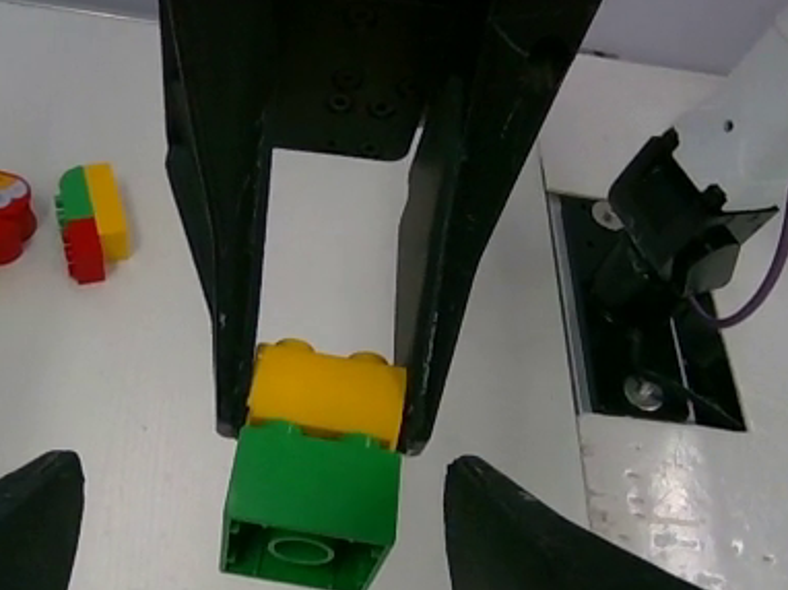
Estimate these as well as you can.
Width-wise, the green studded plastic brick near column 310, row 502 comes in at 0.030m.
